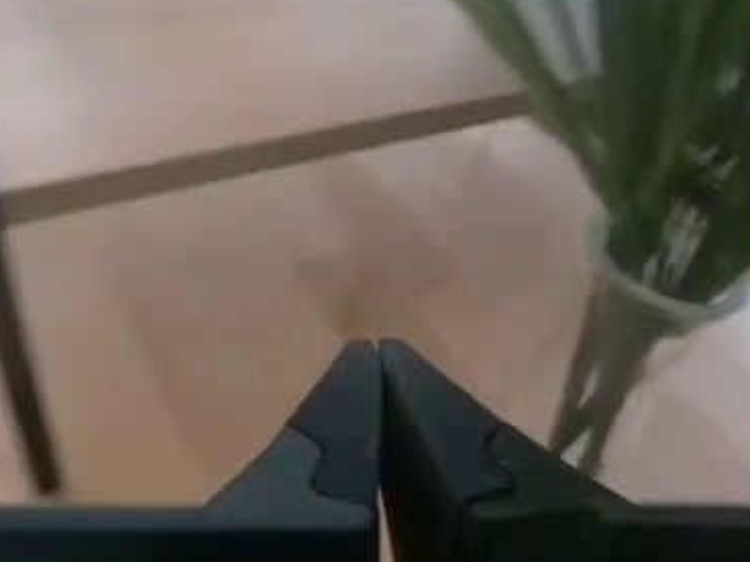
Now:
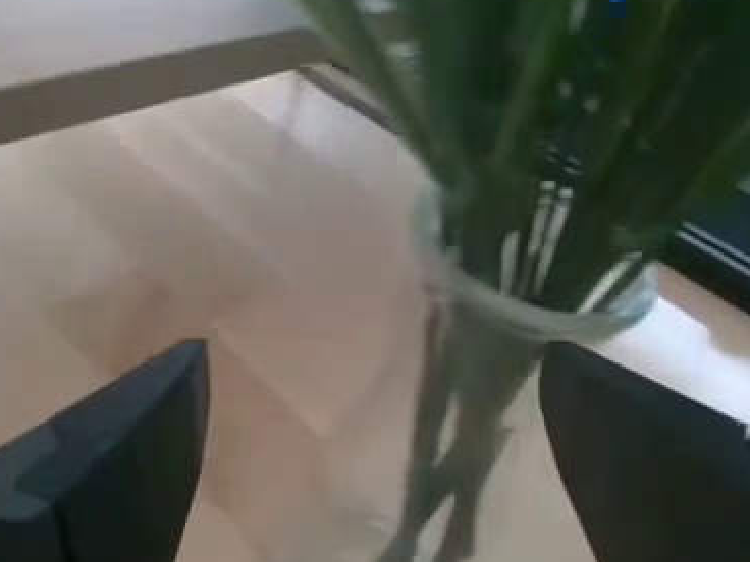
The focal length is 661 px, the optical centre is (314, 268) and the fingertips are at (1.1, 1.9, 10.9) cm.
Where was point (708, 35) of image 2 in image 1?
out of view
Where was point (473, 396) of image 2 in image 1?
[613, 360]
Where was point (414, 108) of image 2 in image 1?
[596, 161]
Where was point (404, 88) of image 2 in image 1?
[590, 149]
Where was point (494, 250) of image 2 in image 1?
[640, 259]
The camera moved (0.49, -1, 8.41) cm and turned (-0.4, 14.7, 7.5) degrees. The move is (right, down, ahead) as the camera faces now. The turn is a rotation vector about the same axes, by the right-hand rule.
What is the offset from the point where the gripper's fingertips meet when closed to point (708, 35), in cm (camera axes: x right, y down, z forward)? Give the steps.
Match in image 1: out of view, so can't triangulate
Depth by eye: about 9.2 cm
Right of the camera = (x - centre x) * depth / focal length = (708 - 314) * 9.2 / 661 = 5.5 cm
Down from the camera = (y - centre y) * depth / focal length = (35 - 268) * 9.2 / 661 = -3.2 cm
From the fingertips = (right, down, depth) - fingertips = (5.5, -3.2, 9.2) - (1.1, 1.9, 10.9) = (4.4, -5.1, -1.7) cm
Would closing now pinch that exact spot? no
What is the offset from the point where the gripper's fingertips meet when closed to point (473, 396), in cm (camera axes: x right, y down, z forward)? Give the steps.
Match in image 1: (613, 360)
Lens distortion: small
Corrected for the turn = (613, 360) rotated by (0.4, -14.7, -7.5) degrees = (435, 322)
Shift in y = 322 - 396 = -74 px
Pixels from centre = 322 - 268 = 54 px
Depth = (focal length * move down - pixels from centre * move ahead) / shift = (661 * (-1) - 54 * 8.41) / (-74) = (-661 - 454.14) / (-74) = -1115.14 / (-74) = 15.1 cm
Right of the camera = (x - centre x) * depth / focal length = (473 - 314) * 15.1 / 661 = 3.6 cm
Down from the camera = (y - centre y) * depth / focal length = (396 - 268) * 15.1 / 661 = 2.9 cm
From the fingertips = (right, down, depth) - fingertips = (3.6, 2.9, 15.1) - (1.1, 1.9, 10.9) = (2.5, 1.0, 4.2) cm
Would closing now pinch that exact spot? no
